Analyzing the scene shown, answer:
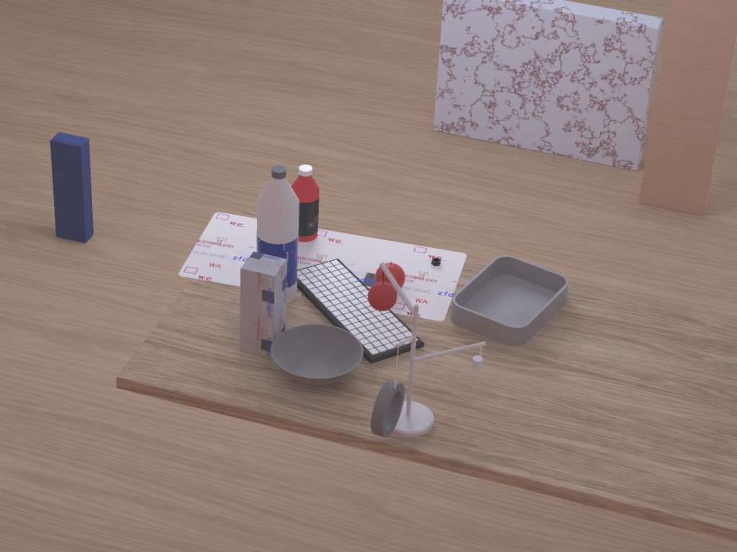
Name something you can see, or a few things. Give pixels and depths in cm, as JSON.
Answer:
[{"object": "ball", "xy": [382, 296], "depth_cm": 326.4}]

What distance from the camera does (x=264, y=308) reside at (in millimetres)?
3453

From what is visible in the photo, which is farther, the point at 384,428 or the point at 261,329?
the point at 261,329

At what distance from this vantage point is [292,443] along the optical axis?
446.5 cm

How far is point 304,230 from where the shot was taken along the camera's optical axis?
152.16 inches

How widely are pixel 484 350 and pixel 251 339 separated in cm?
48.6

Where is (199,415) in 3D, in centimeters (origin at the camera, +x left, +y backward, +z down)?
(44.7, -454.1, 37.1)

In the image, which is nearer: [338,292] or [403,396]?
[403,396]

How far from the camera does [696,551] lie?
4193 millimetres

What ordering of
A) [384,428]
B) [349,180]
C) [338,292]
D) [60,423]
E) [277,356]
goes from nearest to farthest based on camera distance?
[384,428]
[277,356]
[338,292]
[60,423]
[349,180]

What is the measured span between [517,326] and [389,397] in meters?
0.469

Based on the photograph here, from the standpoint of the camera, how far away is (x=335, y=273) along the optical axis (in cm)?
375.2

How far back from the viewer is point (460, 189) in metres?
5.583

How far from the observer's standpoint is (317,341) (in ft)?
11.583

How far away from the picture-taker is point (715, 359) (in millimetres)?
3584

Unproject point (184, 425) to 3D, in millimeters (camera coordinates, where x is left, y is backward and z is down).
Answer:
(483, -4505, 392)

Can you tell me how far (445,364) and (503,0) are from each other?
2.324 metres

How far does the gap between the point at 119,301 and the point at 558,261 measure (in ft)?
4.398
